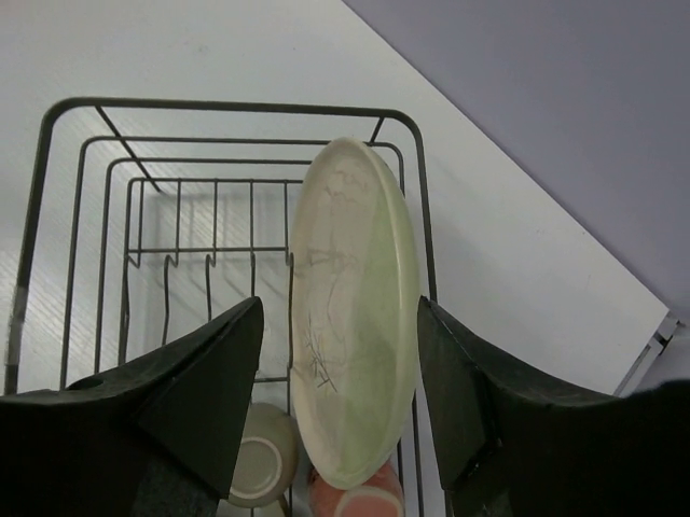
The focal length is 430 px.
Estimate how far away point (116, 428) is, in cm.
6.0
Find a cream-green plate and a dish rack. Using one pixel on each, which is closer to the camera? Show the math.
Cream-green plate: at (356, 290), depth ~ 24.0 cm
Dish rack: at (166, 231), depth ~ 37.3 cm
Comparison: 24.0 < 37.3
Closer: cream-green plate
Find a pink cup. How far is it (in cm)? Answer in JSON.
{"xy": [377, 498], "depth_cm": 25.8}
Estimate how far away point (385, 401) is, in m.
0.197
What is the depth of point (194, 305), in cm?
36.6
